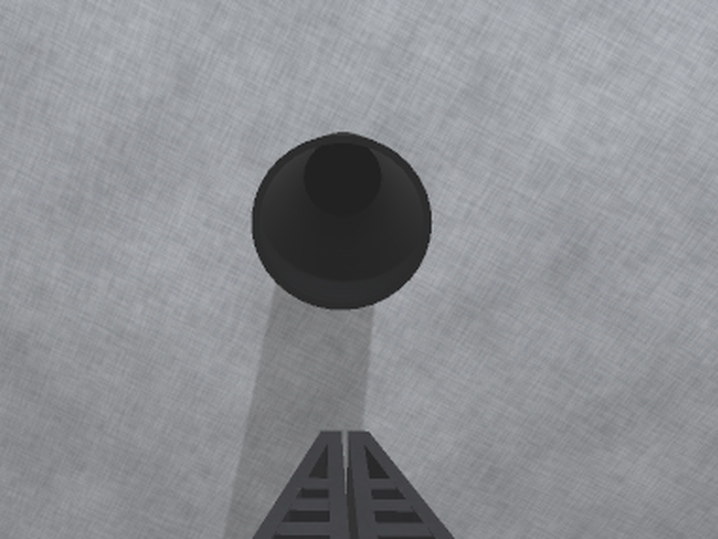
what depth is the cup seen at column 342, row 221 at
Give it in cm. 32.7
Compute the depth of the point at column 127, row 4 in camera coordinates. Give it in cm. 30.5
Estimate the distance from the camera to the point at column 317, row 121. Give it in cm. 32.4
